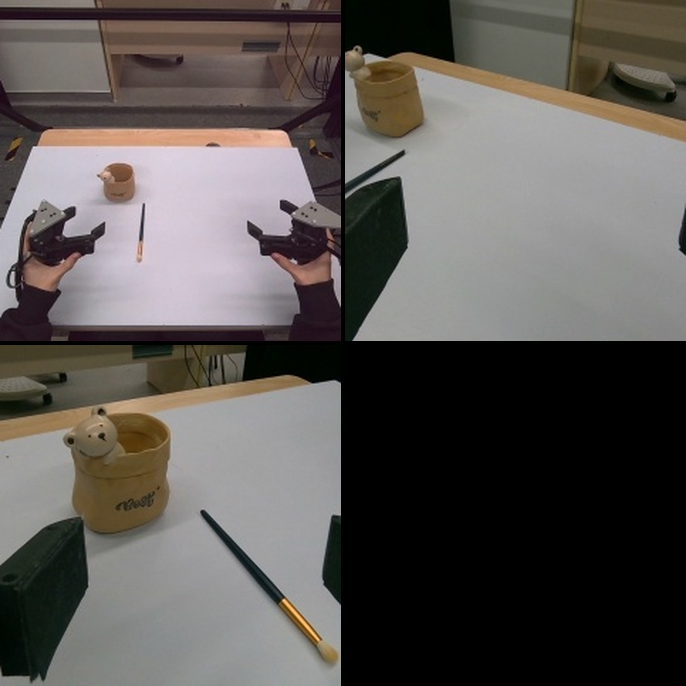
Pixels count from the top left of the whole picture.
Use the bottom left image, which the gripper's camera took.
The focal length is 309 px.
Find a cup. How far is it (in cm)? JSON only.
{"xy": [119, 473], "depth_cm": 22.6}
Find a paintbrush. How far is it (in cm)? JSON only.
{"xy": [264, 583], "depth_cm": 23.6}
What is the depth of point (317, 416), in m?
0.469
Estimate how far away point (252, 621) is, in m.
0.217
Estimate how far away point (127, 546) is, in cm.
25.9
